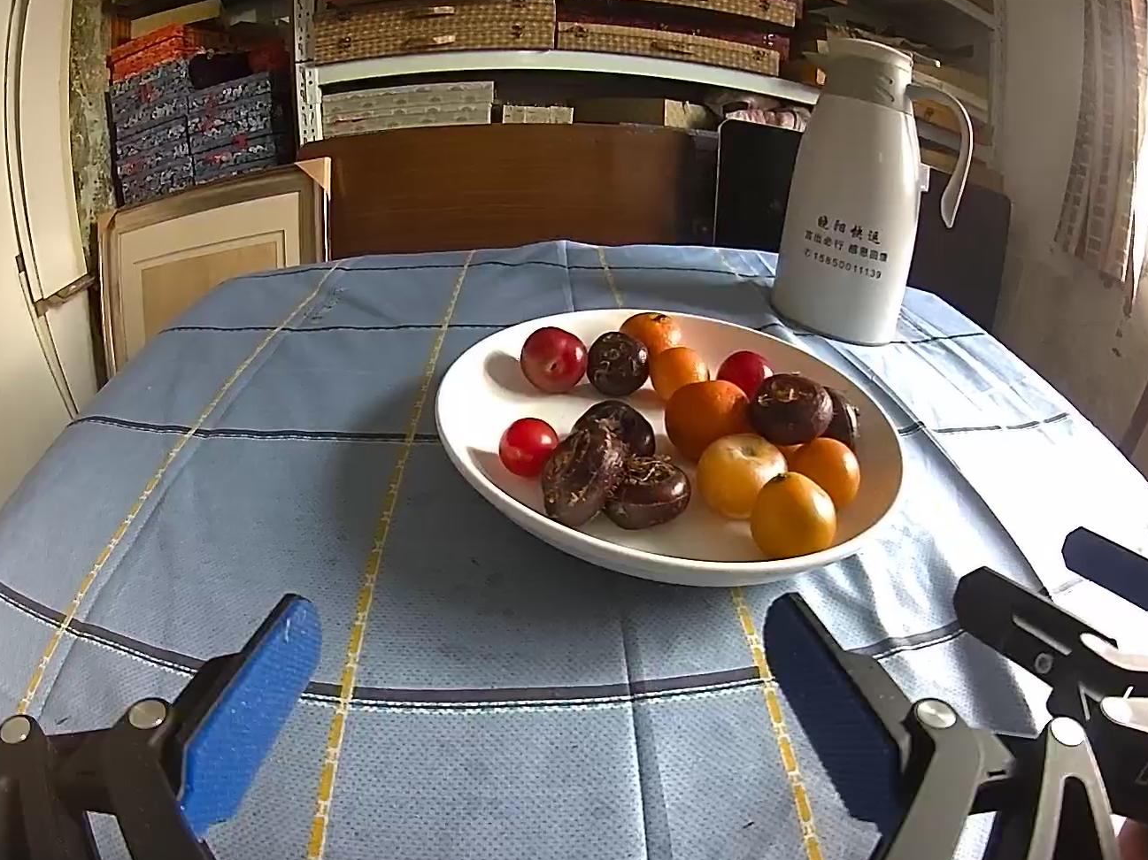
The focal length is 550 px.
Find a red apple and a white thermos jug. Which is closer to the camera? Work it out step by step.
Red apple: at (550, 359), depth ~ 32.1 cm
White thermos jug: at (856, 188), depth ~ 39.0 cm
Comparison: 32.1 < 39.0
Closer: red apple
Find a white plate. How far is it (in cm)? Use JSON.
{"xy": [482, 395], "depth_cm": 31.0}
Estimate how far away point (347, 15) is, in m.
0.844
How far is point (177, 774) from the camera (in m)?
0.055
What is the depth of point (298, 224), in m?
1.037
